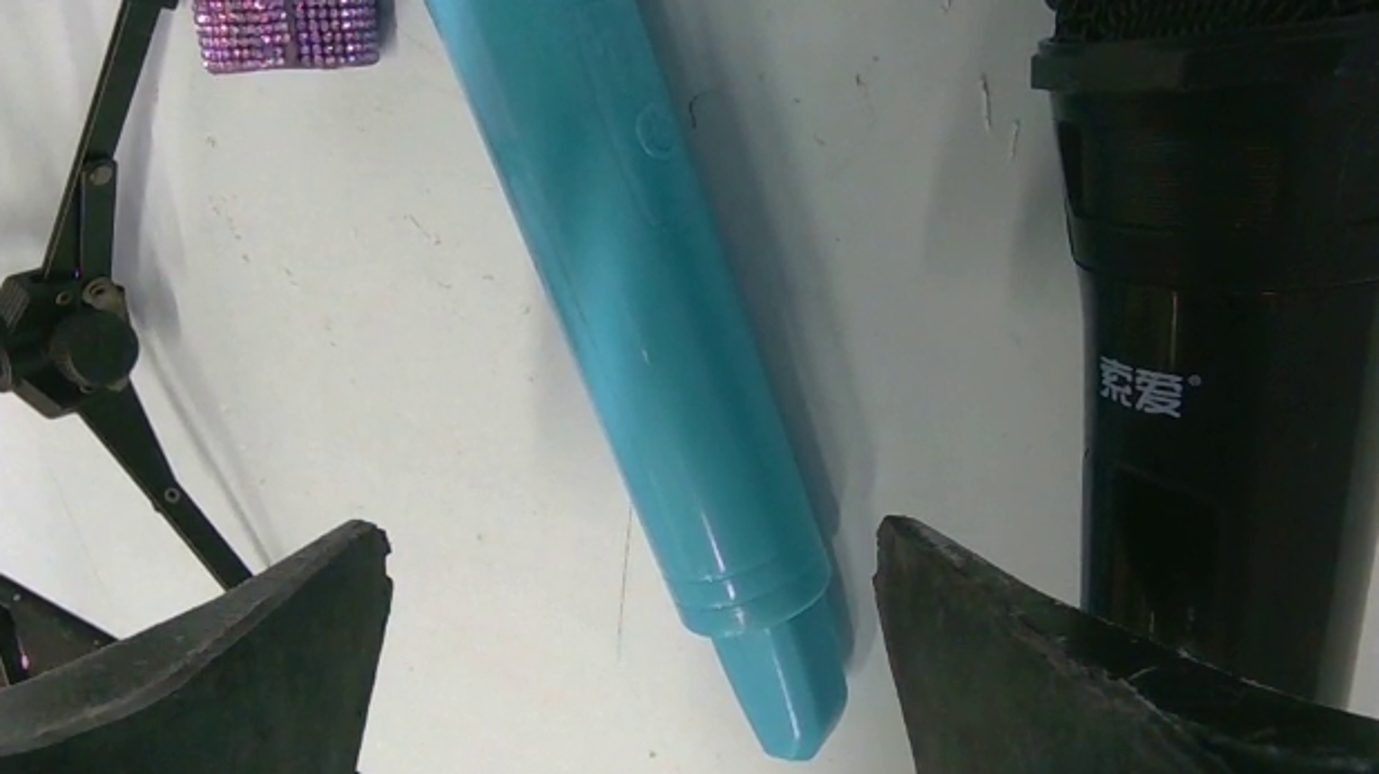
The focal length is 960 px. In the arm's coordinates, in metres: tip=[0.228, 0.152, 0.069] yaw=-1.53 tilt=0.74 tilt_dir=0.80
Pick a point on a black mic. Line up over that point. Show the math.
Black mic: pixel (1266, 308)
Where the gripper would land: (720, 468)
Gap right in the image ≈ 0.076 m
Gap up in the image ≈ 0.042 m
Image right, in the arm's axes = (cos(yaw), sin(yaw)) = (cos(-1.53), sin(-1.53)) = (0.041, -0.999)
Image up, in the arm's axes = (-sin(yaw), cos(yaw)) = (0.999, 0.041)
Move = gap right × image right + gap up × image up = 0.076 × (0.041, -0.999) + 0.042 × (0.999, 0.041) = (0.045, -0.074) m
Goal = tip + move = (0.228, 0.152) + (0.045, -0.074) = (0.273, 0.078) m
Length of the move = √(0.045² + (-0.074)²) = 0.087 m
Lined up already (within 0.02 m)? 0.087 ≥ 0.02, so no
